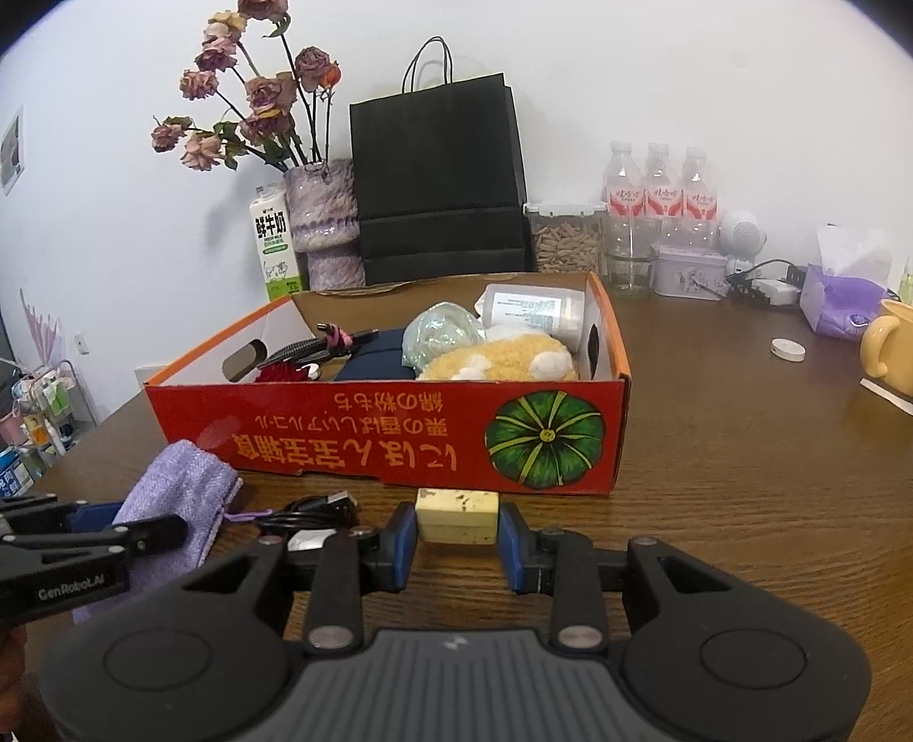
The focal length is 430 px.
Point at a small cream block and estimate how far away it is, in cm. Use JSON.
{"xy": [457, 517], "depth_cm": 14.3}
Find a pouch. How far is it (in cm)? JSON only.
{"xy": [177, 491], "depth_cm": 20.4}
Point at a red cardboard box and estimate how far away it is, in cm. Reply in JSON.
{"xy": [371, 440], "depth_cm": 23.0}
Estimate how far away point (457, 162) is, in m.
0.532
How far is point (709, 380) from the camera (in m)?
0.317
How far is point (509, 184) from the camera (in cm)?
52.4
